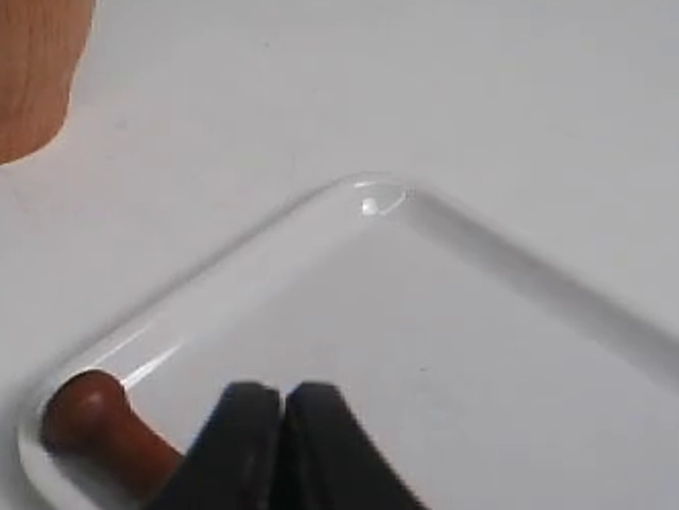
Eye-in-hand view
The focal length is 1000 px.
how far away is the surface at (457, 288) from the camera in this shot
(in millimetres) 375
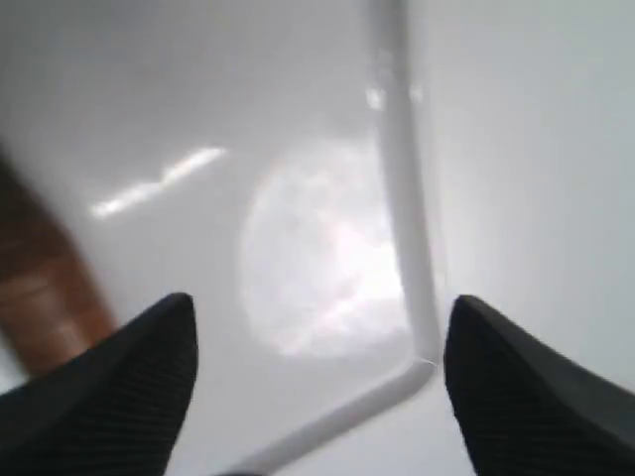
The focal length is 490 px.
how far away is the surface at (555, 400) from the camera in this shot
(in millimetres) 72
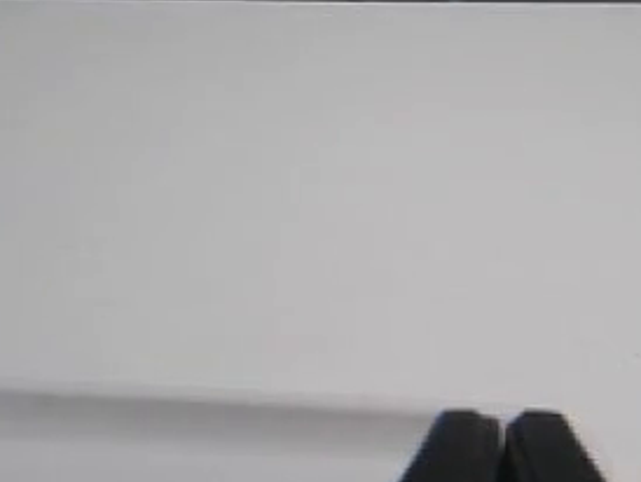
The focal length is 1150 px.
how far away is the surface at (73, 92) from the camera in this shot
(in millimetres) 615
